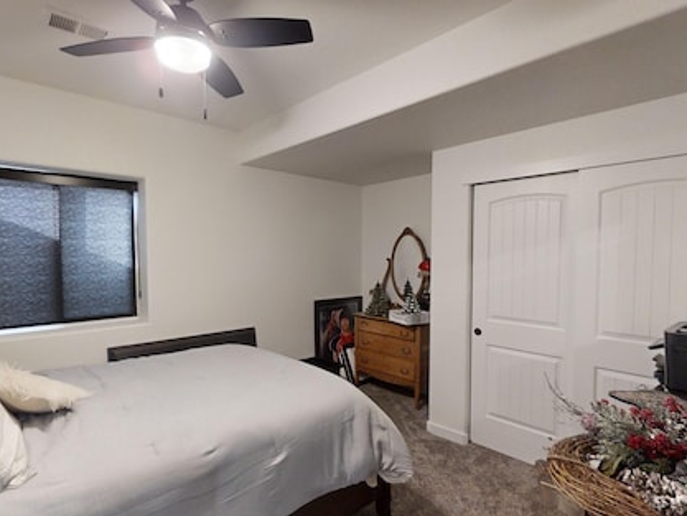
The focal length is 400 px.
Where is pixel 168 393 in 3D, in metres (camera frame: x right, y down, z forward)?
(-0.84, 0.65, 1.87)

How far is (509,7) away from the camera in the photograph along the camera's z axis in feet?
5.90

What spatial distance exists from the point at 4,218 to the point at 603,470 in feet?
11.2

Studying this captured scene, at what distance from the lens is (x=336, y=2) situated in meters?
1.79

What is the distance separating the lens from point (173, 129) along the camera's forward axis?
3180 mm

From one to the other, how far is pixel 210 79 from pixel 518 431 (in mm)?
2895

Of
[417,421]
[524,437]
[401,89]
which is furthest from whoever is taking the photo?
[417,421]

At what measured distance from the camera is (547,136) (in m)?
2.56

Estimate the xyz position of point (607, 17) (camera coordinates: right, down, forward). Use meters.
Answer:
(0.97, -0.89, 1.55)

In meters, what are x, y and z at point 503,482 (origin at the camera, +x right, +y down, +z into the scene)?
(0.97, 1.37, 2.44)

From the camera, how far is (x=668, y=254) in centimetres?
219

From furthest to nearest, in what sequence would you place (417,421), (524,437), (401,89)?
(417,421) → (524,437) → (401,89)

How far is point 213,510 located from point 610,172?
2.60 m

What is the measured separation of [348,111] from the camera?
253cm

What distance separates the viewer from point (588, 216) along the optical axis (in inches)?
95.3

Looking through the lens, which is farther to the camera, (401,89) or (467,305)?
(467,305)

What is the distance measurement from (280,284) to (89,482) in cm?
275

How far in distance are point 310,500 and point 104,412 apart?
0.96 meters

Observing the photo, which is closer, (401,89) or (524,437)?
(401,89)

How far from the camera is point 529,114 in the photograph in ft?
7.73

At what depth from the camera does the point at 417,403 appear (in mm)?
3504

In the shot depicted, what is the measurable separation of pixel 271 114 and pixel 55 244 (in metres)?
1.86
